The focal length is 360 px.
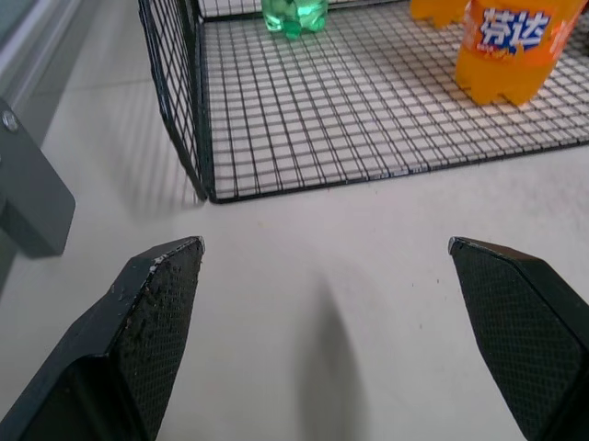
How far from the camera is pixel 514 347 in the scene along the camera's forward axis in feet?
0.237

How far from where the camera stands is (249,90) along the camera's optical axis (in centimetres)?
27.2

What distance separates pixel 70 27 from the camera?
252mm

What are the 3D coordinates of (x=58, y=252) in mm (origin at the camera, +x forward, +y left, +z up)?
(176, 116, -15)

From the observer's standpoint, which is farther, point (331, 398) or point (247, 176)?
point (247, 176)

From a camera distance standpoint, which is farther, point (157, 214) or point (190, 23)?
point (190, 23)

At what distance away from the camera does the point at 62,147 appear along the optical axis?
0.234 metres

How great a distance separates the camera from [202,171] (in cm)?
21.0

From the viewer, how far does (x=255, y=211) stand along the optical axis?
194 mm

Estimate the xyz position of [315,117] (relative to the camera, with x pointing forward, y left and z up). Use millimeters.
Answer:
(250, -14, 72)

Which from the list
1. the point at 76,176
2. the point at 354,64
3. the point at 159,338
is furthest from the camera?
the point at 354,64

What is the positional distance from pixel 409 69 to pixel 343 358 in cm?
23.9

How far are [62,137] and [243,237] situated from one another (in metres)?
0.158

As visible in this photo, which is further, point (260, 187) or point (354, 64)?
point (354, 64)

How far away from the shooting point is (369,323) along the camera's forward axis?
15.0cm

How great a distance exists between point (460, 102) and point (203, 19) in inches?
9.59

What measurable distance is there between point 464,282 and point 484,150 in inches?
6.28

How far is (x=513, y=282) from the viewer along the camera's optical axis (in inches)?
2.84

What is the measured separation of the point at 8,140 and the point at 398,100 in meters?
0.231

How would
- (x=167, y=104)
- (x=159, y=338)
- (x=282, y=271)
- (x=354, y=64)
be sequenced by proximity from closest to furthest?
(x=159, y=338) < (x=167, y=104) < (x=282, y=271) < (x=354, y=64)

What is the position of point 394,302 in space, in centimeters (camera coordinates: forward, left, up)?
(15.6, -4.3, -3.5)

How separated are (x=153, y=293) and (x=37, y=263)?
0.471ft

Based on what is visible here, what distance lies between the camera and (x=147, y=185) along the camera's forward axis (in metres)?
0.210
